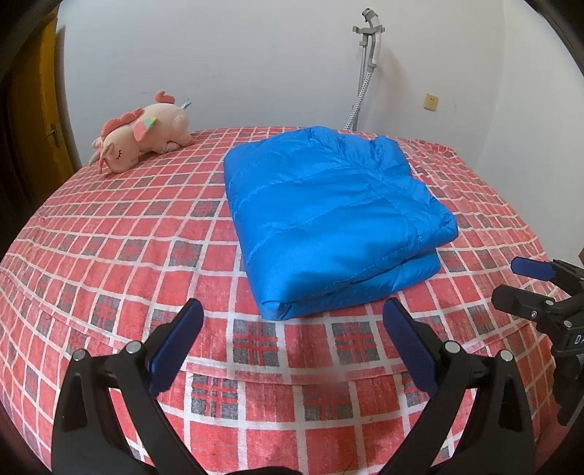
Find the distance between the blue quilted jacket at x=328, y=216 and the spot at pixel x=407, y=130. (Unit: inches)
Roughly 46.9 inches
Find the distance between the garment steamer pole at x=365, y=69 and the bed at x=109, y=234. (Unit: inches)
Roughly 40.4 inches
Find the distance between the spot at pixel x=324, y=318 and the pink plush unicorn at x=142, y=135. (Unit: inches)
Roughly 22.8 inches
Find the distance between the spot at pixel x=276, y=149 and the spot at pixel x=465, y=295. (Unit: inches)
Roughly 13.0 inches
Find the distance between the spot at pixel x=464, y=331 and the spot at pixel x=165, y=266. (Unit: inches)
Roughly 14.8 inches
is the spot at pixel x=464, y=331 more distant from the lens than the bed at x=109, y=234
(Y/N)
N
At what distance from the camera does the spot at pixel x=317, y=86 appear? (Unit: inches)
Roughly 35.0 inches
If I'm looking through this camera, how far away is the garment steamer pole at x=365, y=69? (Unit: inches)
Roughly 27.7 inches
